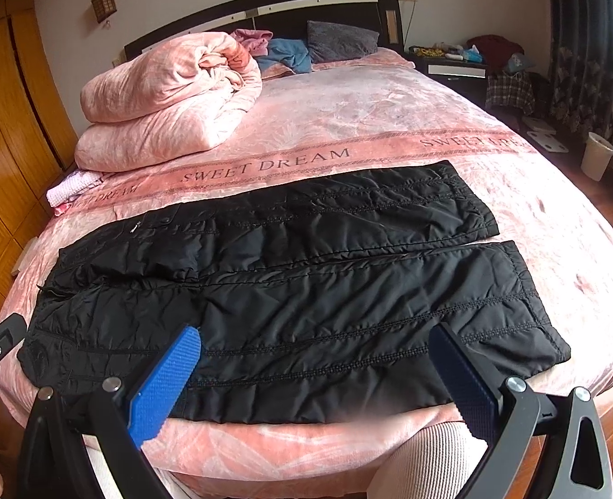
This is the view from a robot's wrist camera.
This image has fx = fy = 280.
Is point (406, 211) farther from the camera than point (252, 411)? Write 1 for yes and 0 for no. 1
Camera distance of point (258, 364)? About 0.289 metres.
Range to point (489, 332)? About 0.240 metres.
